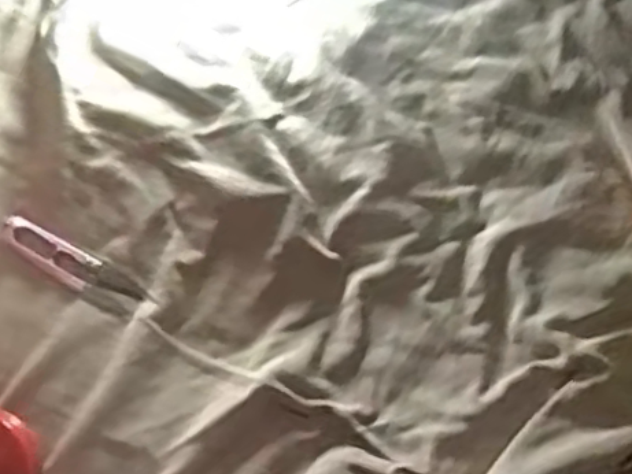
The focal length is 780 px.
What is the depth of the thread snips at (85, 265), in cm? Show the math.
Edge pixels: (4, 221), (138, 307)
Physical size ≈ 10.1 cm
Apparent size = √((138 - 4)² + (307 - 221)²) = 159 px
Distance from the camera = focal length · physical size / apparent size = 780 · 10.1 / 159 = 49.5 cm
